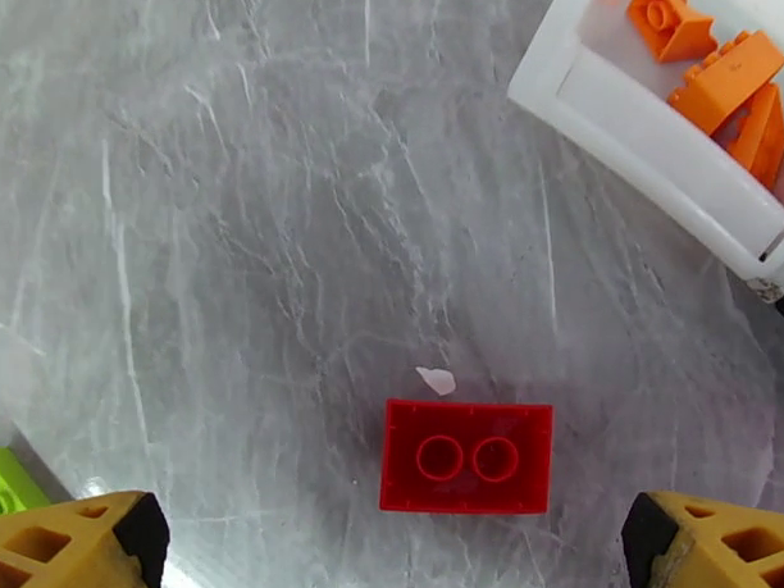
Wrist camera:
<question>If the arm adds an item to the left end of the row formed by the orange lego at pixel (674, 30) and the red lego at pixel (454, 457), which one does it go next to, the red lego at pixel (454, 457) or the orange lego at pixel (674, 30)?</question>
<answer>The red lego.</answer>
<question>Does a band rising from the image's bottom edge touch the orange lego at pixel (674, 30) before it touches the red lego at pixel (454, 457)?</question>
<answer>No.</answer>
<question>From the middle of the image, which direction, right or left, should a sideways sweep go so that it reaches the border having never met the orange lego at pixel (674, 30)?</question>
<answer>Left.</answer>
